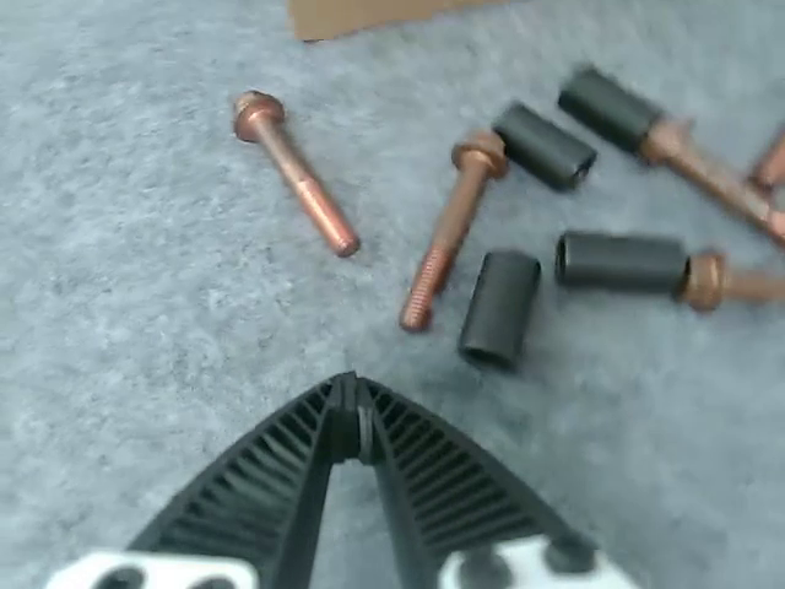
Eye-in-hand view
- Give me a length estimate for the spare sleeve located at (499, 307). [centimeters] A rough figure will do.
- about 4 cm
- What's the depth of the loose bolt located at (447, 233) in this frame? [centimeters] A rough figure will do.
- about 18 cm
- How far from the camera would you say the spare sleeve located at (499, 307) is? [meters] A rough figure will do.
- about 0.16 m
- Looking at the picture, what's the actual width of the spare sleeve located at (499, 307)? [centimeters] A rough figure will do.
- about 2 cm
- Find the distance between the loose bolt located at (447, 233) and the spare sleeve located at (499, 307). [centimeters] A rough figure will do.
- about 3 cm
